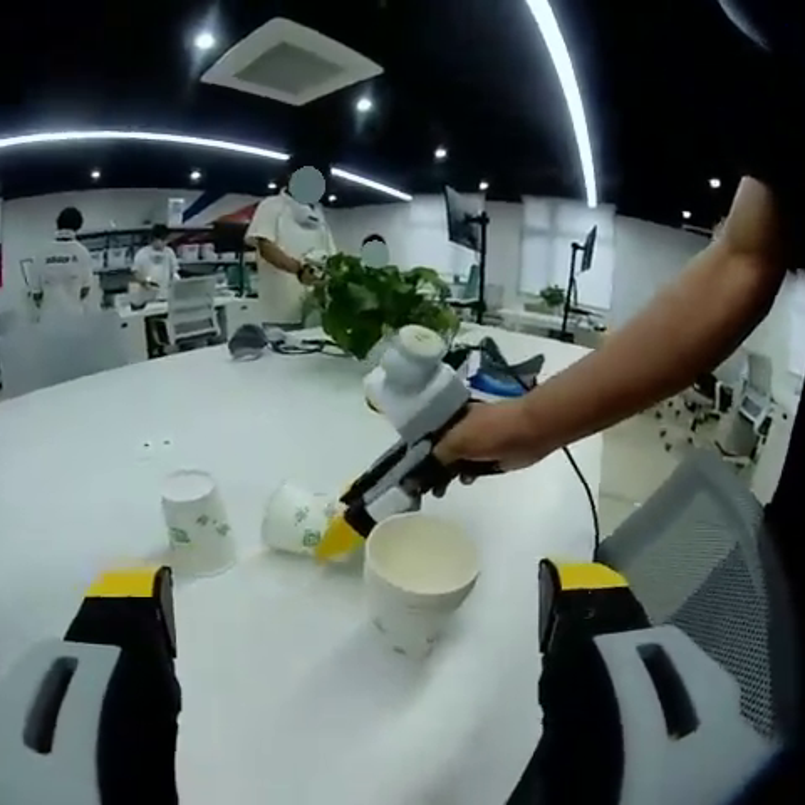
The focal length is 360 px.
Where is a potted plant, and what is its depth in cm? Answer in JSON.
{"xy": [371, 299], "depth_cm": 77.8}
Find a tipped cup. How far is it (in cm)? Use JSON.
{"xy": [296, 519], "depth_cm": 31.4}
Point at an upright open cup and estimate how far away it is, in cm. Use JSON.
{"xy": [420, 579], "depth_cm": 19.2}
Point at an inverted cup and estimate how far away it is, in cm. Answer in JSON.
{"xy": [197, 524], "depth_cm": 27.4}
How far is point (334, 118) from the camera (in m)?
3.13
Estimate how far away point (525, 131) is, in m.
2.83
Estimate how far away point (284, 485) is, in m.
0.34
